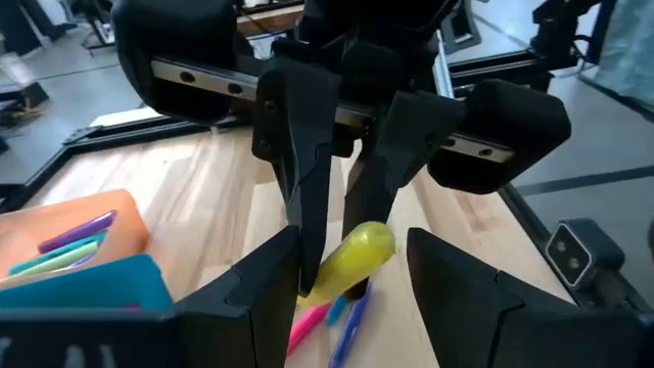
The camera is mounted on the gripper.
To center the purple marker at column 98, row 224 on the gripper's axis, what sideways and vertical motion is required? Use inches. The sideways and vertical offset from the gripper's axis to the purple marker at column 98, row 224 is 12.3 in left and 5.4 in down.
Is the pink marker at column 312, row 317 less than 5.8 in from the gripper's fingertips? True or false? False
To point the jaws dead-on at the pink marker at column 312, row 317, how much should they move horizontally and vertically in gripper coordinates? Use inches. To line the gripper up with the pink marker at column 312, row 317 in its own frame, it should move 1.0 in left and 6.5 in down.
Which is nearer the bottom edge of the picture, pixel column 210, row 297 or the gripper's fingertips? Pixel column 210, row 297 is nearer the bottom of the picture than the gripper's fingertips.
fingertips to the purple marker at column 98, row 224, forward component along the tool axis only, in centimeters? The forward offset of the purple marker at column 98, row 224 from the gripper's fingertips along the gripper's axis is 28.8 cm.
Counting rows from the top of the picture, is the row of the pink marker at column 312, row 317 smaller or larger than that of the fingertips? The row number is larger for the pink marker at column 312, row 317.
